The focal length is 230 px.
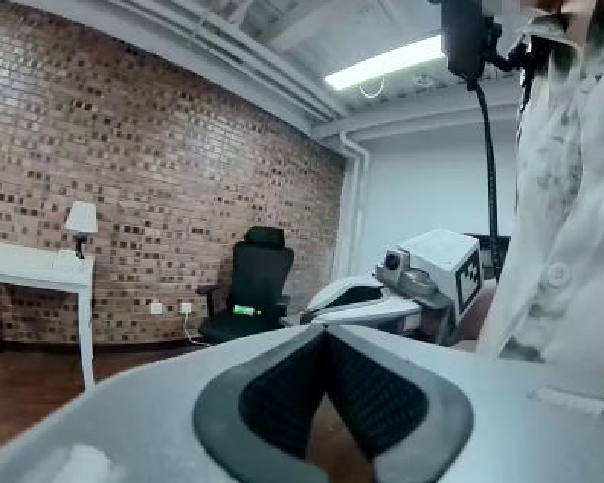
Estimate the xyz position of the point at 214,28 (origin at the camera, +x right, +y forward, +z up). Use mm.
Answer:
(-698, 1260, 1575)

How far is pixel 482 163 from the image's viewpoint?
1814mm

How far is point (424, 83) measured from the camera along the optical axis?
1843 mm

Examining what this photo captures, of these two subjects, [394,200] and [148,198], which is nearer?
[148,198]

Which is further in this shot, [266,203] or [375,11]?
[266,203]

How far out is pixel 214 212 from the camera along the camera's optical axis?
1.881m

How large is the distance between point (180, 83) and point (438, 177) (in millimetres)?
2561

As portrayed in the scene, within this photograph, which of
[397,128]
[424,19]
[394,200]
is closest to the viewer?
[424,19]

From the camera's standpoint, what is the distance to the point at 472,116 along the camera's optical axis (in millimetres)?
1605

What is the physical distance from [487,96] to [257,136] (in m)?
2.185

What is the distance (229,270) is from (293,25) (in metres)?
2.058

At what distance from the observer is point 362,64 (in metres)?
1.246

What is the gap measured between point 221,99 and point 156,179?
0.892m

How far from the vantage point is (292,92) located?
1983 millimetres

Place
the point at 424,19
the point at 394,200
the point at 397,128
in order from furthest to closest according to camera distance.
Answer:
1. the point at 394,200
2. the point at 397,128
3. the point at 424,19

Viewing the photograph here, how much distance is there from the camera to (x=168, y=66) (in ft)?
4.513

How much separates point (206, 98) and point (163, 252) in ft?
4.263

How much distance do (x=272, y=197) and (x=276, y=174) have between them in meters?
0.243

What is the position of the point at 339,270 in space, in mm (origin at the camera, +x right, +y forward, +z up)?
(449, 2762, -356)

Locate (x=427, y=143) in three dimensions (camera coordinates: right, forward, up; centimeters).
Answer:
(138.5, 217.7, 106.4)

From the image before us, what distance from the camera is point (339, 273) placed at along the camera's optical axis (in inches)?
108.54

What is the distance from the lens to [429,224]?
2.151 metres

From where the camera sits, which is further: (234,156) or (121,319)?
(234,156)
